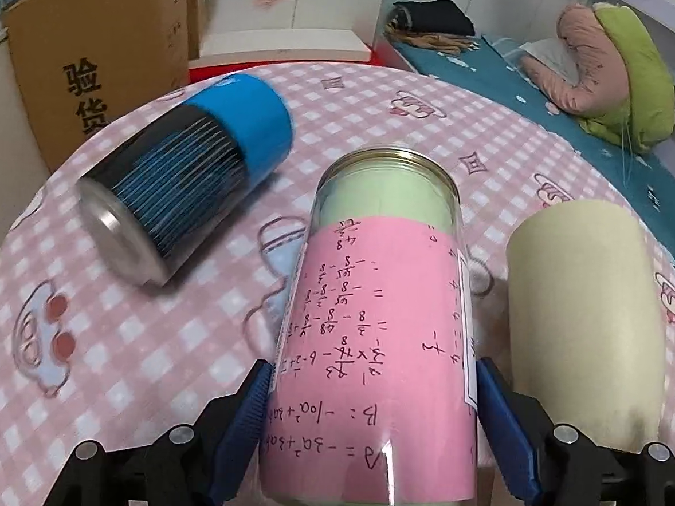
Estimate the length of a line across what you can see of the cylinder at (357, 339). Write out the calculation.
Physical size ≈ 5.8 cm
Edges: (279, 339), (472, 339)
Size in pixels = 472 - 279 = 193 px
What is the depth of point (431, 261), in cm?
10.8
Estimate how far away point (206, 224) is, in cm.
14.3
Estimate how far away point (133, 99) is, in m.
0.636
